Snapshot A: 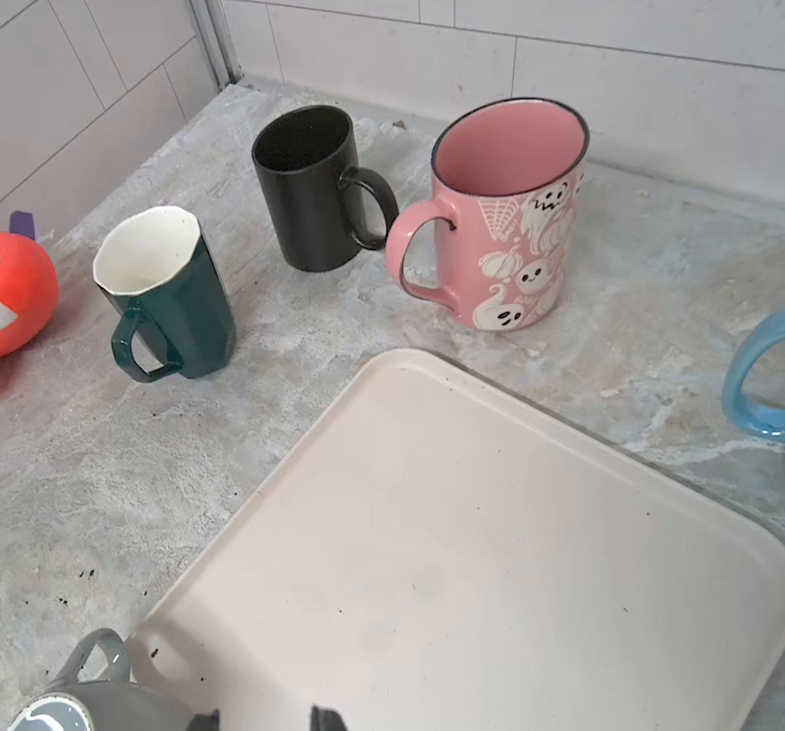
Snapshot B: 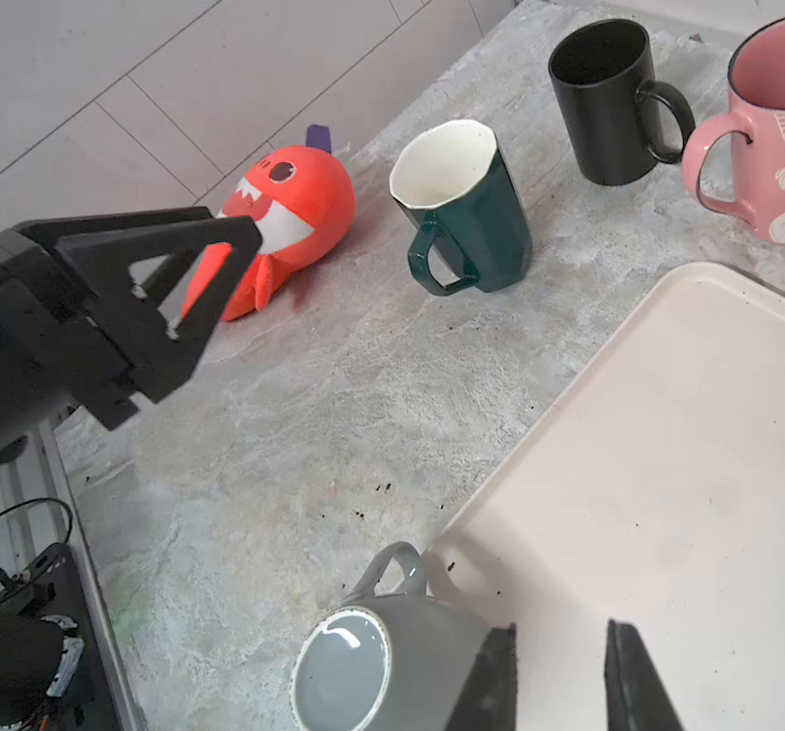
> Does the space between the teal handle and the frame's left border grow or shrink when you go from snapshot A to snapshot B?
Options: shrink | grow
grow
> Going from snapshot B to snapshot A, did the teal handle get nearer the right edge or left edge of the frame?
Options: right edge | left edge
left edge
